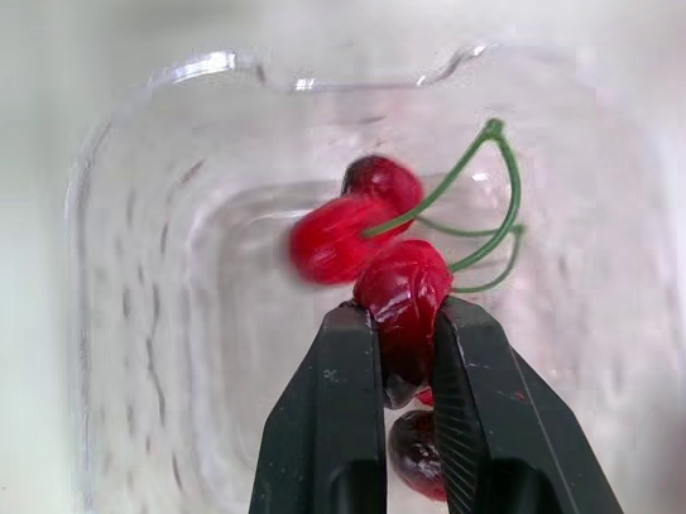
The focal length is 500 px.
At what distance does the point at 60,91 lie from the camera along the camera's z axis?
0.201 m

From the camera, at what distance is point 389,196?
0.164 m

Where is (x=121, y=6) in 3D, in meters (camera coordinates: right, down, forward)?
(-0.090, -0.101, 0.205)

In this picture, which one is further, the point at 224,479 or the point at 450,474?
the point at 224,479

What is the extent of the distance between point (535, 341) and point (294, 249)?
10.0cm

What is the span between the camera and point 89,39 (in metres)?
0.203

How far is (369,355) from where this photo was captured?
2.88 inches

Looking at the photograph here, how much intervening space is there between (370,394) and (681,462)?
0.589 feet

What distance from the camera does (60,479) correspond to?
0.601 feet

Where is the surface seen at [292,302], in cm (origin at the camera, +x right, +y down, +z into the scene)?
(-2.0, 1.8, 19.2)

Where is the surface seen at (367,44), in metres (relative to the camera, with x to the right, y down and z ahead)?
(0.010, -0.087, 0.205)

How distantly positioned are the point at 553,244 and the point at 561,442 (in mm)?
145

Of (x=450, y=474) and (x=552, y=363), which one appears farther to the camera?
(x=552, y=363)

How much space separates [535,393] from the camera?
0.219 ft

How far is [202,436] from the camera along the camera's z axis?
18.6cm

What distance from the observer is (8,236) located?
194 millimetres

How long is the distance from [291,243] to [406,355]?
0.280 ft

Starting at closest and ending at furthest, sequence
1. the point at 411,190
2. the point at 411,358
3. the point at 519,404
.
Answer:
the point at 519,404 → the point at 411,358 → the point at 411,190

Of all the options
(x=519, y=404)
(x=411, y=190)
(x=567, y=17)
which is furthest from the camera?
(x=567, y=17)

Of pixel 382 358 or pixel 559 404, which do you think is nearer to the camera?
pixel 559 404

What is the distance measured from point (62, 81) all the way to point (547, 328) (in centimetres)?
21.4

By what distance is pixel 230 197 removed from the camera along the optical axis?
0.647 feet
